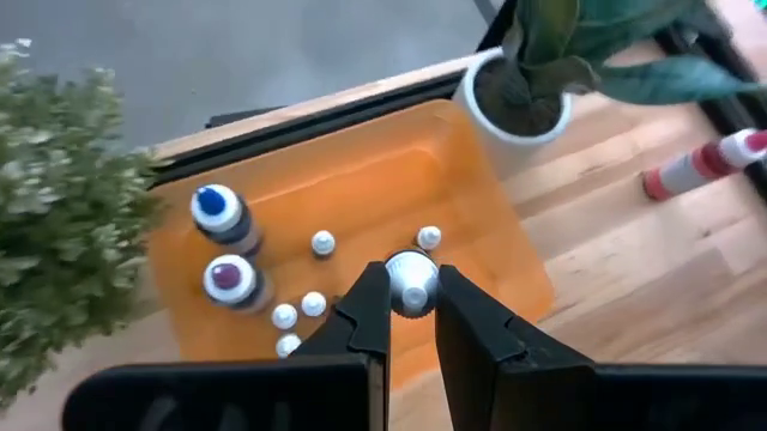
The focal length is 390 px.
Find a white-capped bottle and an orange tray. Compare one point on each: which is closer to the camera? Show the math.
White-capped bottle: pixel (224, 222), depth ≈ 23.6 cm
Orange tray: pixel (387, 177), depth ≈ 36.2 cm
Depths: 23.6 < 36.2
Answer: white-capped bottle
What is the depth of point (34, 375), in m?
0.16
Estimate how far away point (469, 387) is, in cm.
7.6
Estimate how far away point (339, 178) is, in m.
0.35
